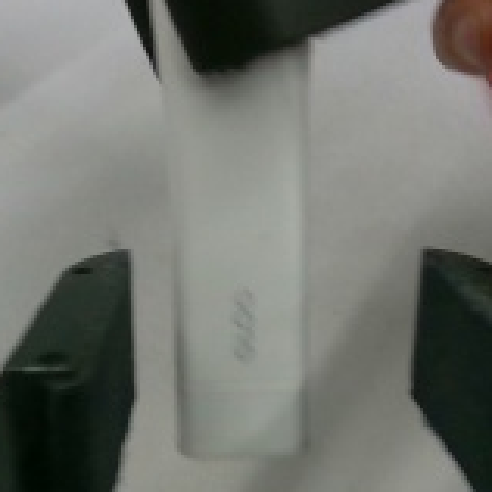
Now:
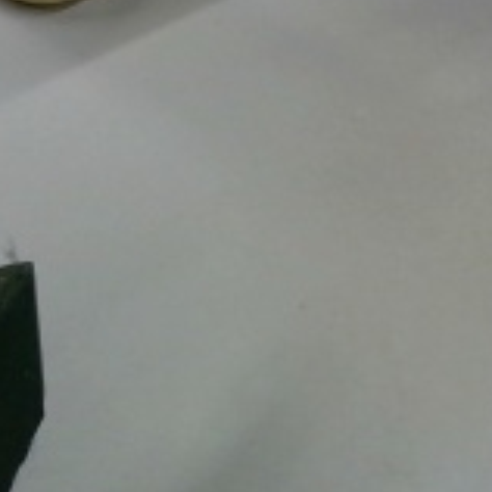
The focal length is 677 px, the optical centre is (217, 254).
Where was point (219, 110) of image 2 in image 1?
out of view
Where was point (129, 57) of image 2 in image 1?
out of view
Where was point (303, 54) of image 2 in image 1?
[105, 168]
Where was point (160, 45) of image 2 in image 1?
out of view
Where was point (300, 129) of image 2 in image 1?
hidden
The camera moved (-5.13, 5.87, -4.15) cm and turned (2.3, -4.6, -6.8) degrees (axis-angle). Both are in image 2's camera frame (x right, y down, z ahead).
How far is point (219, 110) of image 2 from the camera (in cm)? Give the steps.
Same point in image 1: out of view, so can't triangulate
Depth by eye: about 24.6 cm
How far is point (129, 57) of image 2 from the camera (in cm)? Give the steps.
Same point in image 1: out of view, so can't triangulate
Depth by eye: about 26.1 cm
